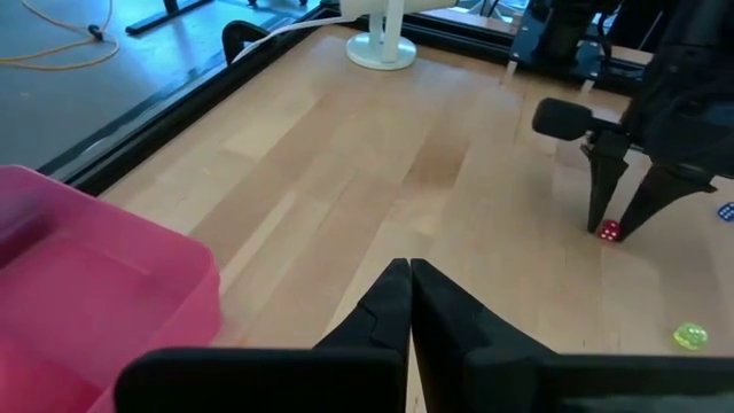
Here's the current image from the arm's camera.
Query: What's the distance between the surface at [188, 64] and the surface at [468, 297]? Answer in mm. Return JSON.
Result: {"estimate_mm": 2653}
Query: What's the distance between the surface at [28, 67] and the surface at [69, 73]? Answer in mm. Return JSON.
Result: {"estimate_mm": 240}
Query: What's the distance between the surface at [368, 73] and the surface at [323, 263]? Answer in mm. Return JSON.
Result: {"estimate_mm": 315}
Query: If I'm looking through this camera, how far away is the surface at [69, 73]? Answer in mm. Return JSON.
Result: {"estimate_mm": 2102}
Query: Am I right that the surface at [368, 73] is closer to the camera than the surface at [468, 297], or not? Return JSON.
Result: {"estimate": false}
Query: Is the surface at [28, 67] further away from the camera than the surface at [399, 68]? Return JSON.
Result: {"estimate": true}
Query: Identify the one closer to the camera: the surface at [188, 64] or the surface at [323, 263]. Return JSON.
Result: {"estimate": "surface at [323, 263]"}
